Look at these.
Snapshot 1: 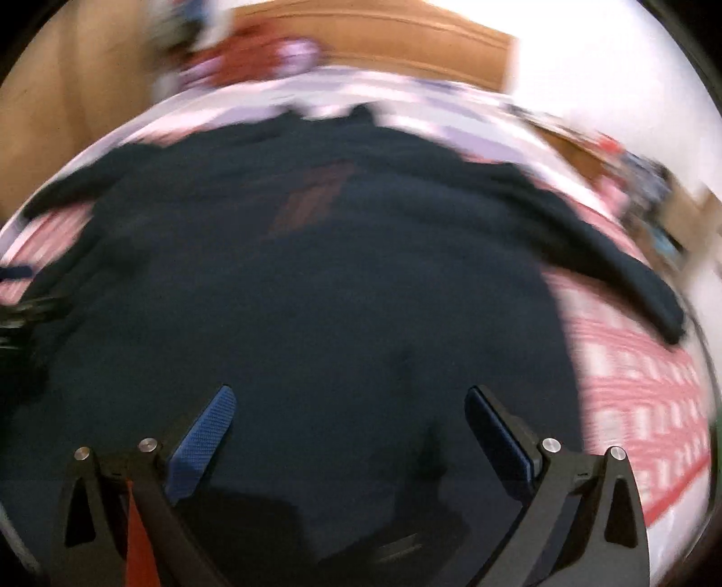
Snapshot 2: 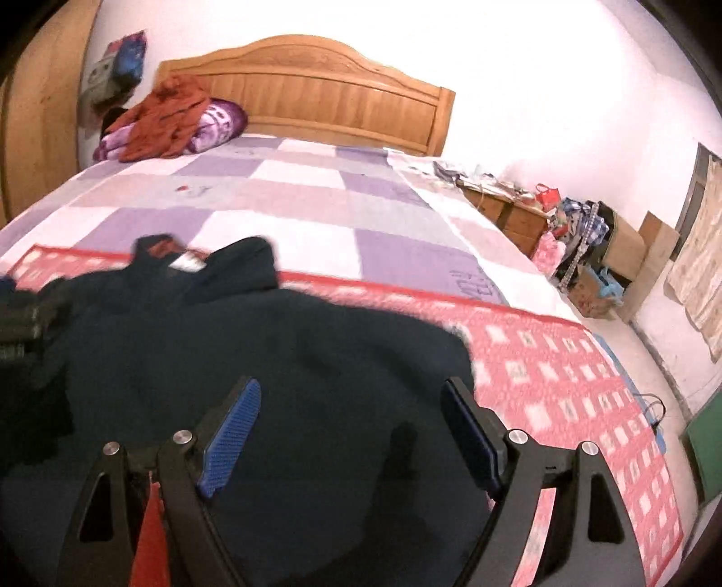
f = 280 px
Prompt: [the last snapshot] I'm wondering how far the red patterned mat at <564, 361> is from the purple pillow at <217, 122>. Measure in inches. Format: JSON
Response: {"value_in": 58.8}

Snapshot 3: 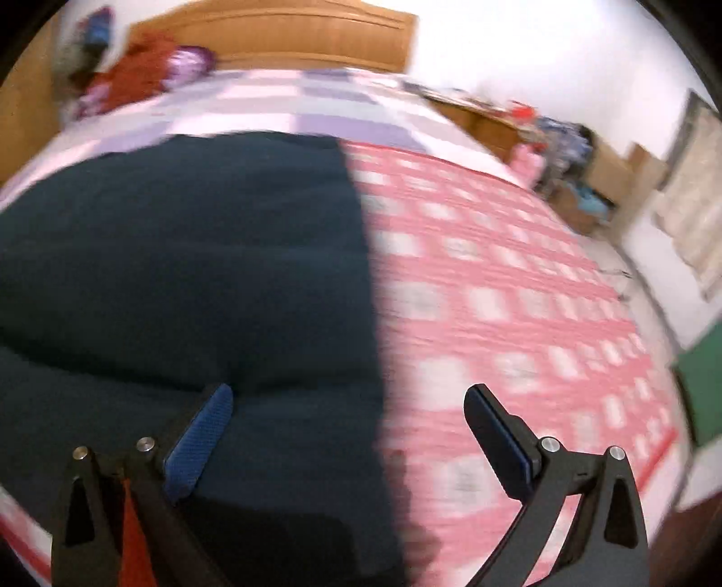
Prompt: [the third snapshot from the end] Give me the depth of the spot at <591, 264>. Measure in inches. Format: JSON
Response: {"value_in": 9.3}

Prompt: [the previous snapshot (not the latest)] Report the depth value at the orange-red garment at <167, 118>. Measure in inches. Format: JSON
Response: {"value_in": 31.8}

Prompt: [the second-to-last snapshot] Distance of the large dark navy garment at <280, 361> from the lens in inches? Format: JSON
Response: {"value_in": 8.3}

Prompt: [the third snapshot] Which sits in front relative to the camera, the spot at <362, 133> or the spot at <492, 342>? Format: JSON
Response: {"value": "spot at <492, 342>"}

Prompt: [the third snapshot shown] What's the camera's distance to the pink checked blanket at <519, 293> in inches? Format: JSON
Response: {"value_in": 11.2}

